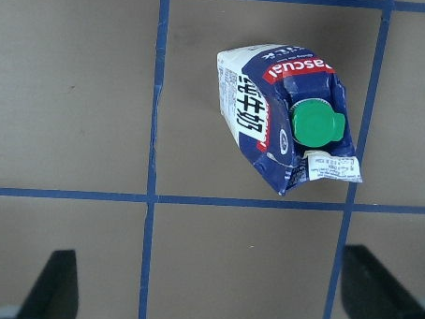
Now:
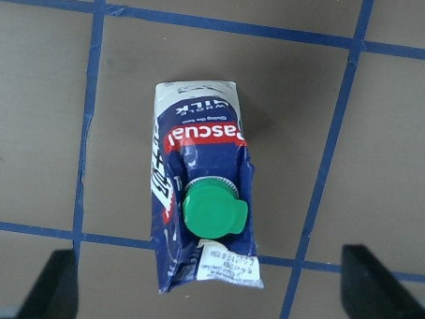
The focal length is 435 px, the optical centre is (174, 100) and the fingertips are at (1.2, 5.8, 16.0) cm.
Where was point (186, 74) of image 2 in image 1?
[244, 41]
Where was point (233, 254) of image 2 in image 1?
[335, 159]
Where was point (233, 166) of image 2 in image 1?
[327, 89]
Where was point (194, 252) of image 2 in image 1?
[301, 161]
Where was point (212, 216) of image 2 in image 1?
[317, 127]
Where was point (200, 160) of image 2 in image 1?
[300, 86]
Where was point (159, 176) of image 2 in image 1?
[248, 116]
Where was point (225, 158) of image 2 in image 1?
[319, 83]
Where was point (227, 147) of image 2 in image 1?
[319, 75]
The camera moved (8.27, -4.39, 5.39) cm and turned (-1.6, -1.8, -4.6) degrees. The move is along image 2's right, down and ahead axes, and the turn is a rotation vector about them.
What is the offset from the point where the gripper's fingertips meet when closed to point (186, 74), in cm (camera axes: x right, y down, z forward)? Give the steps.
In image 1: (244, 41)
Lens distortion: small
Without the rotation = (244, 41) rotated by (1.6, 1.8, 4.6) degrees = (263, 35)
Shift in x = 263 − 186 = 77 px
Pixels from centre = 263 − 174 = 89 px
Depth = (focal length × move right − pixels from centre × move ahead) ÷ shift = (435 × 8.27 − 89 × 5.39) ÷ 77 = (3597.45 − 479.71) ÷ 77 = 3117.74 ÷ 77 = 40.5 cm
Right of the camera = (x − centre x) × depth ÷ focal length = (186 − 174) × 40.5 ÷ 435 = 1.1 cm
Down from the camera = (y − centre y) × depth ÷ focal length = (74 − 100) × 40.5 ÷ 435 = -2.4 cm
Offset = (right, down, depth) − fingertips = (1.1, -2.4, 40.5) − (1.2, 5.8, 16.0) = (-0.1, -8.2, 24.5) cm
Between the fingers? no
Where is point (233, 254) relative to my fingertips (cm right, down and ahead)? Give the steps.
In image 1: (335, 159)
Lens distortion: small
Without the rotation = (335, 159) rotated by (1.6, 1.8, 4.6) degrees = (345, 161)
Shift in x = 345 − 233 = 112 px
Pixels from centre = 345 − 174 = 171 px
Depth = (focal length × move right − pixels from centre × move ahead) ÷ shift = (435 × 8.27 − 171 × 5.39) ÷ 112 = (3597.45 − 921.69) ÷ 112 = 2675.76 ÷ 112 = 23.9 cm
Right of the camera = (x − centre x) × depth ÷ focal length = (233 − 174) × 23.9 ÷ 435 = 3.2 cm
Down from the camera = (y − centre y) × depth ÷ focal length = (254 − 100) × 23.9 ÷ 435 = 8.5 cm
Offset = (right, down, depth) − fingertips = (3.2, 8.5, 23.9) − (1.2, 5.8, 16.0) = (2.0, 2.7, 7.9) cm
Between the fingers? no
